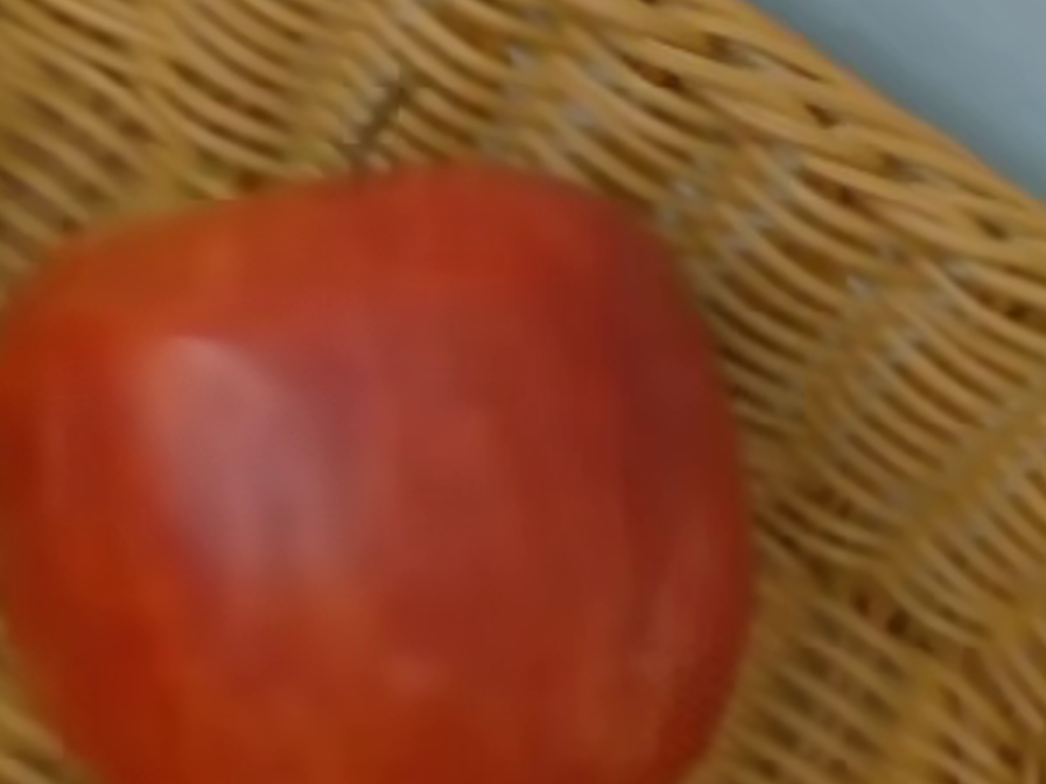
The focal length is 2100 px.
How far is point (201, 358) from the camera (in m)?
0.190
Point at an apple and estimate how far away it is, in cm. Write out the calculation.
Pixel: (369, 519)
Opposite edges: (8, 621), (741, 452)
Apparent size = √((741 - 8)² + (621 - 452)²) = 752 px
True size ≈ 7.4 cm
Depth = focal length × true size / apparent size = 2100 × 7.4 / 752 = 20.7 cm
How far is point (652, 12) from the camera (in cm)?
23.5
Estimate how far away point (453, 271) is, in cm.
19.4
